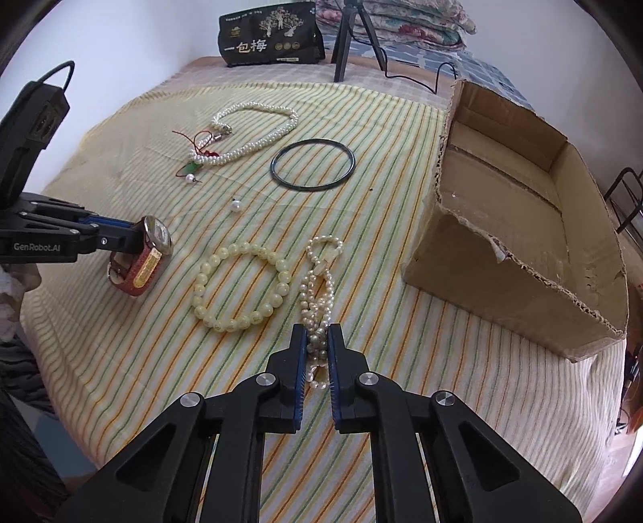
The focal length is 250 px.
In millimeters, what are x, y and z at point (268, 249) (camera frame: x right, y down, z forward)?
(-30, -11, 154)

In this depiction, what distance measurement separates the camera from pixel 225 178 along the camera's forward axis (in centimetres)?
18.8

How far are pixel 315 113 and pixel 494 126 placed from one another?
0.22m

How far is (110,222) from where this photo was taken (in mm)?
138

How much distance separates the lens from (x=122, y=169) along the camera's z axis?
0.22 metres

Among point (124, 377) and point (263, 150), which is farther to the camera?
point (263, 150)

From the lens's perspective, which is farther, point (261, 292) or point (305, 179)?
point (305, 179)

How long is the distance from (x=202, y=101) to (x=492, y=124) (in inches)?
15.90

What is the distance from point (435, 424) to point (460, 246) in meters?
0.07

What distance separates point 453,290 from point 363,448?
0.09 meters

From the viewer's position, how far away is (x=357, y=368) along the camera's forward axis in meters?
0.09

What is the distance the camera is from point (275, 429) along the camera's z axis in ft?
0.21

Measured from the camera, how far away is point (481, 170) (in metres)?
0.18

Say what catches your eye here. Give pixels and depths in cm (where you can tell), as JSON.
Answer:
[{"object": "bunched small-pearl strand", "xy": [319, 281]}, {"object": "tripod", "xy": [345, 36]}, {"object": "black printed bag", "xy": [271, 38]}, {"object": "cream bead bracelet", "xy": [240, 281]}, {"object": "open cardboard box", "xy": [522, 209], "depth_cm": 16.1}]

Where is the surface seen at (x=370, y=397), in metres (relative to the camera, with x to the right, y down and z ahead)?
(0.017, 0.042, 0.071)

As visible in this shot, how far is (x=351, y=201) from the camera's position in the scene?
16.9 cm

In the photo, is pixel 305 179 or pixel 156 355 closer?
pixel 156 355

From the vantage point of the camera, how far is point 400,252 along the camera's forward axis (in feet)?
0.49
